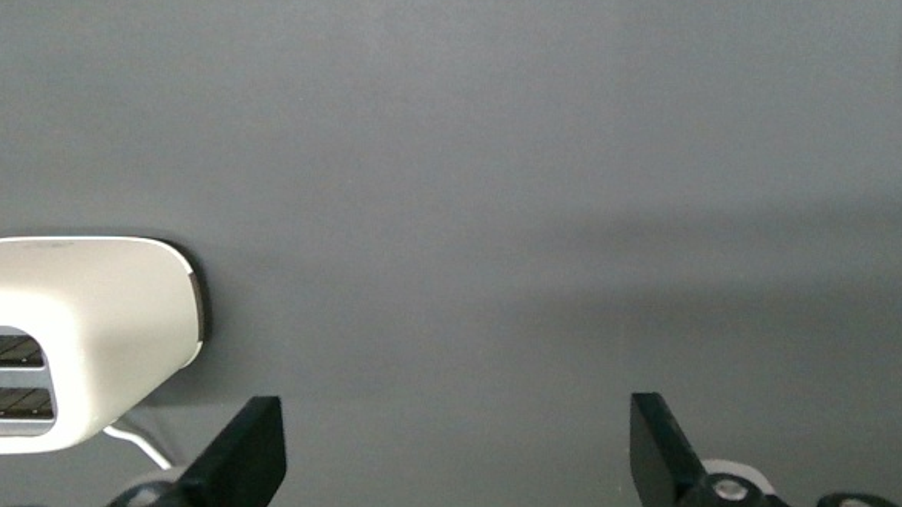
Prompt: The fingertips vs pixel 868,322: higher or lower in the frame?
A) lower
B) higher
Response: A

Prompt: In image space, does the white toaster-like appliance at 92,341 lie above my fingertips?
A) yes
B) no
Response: A

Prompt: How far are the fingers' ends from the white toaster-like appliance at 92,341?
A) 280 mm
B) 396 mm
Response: B

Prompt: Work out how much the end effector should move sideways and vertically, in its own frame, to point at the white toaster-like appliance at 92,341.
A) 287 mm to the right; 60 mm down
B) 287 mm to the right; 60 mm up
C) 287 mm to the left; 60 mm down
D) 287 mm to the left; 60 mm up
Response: C

